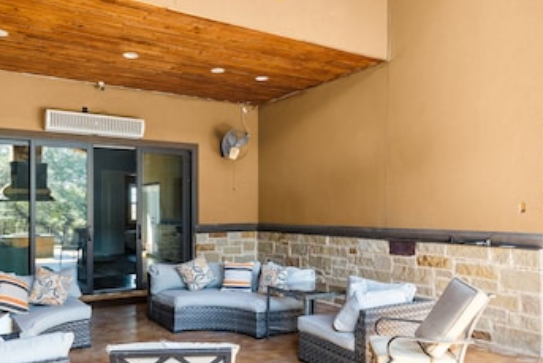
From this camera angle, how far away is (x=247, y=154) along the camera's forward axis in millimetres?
7986

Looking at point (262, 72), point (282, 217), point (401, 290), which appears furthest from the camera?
point (282, 217)

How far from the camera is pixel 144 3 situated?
4.04m

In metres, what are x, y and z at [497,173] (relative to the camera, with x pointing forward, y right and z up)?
(4.88, 2.19, 0.06)

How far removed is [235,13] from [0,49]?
2.74 m

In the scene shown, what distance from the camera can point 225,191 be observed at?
25.3 feet

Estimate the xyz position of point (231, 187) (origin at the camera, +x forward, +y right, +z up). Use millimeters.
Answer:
(7790, -690, -121)

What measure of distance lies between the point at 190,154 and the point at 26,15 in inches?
140

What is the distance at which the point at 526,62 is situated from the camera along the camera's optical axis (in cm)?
471

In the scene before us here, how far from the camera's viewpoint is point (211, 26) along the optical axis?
4.60 metres

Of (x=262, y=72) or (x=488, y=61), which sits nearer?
(x=488, y=61)

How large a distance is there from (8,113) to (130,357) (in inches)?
208

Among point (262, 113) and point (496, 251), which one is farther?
point (262, 113)

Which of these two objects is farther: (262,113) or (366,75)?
(262,113)

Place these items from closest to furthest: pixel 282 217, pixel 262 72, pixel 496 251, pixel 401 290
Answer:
pixel 401 290 → pixel 496 251 → pixel 262 72 → pixel 282 217

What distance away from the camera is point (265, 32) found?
482 cm

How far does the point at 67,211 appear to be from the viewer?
6.23 metres

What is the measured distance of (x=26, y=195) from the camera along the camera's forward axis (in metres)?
5.90

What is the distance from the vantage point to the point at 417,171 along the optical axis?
5526 mm

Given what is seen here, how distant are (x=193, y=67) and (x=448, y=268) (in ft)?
12.4

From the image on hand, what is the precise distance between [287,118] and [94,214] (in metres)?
3.30

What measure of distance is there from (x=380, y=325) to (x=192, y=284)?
2631 mm

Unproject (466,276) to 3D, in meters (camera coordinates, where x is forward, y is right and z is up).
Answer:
(4.99, 1.97, -0.99)
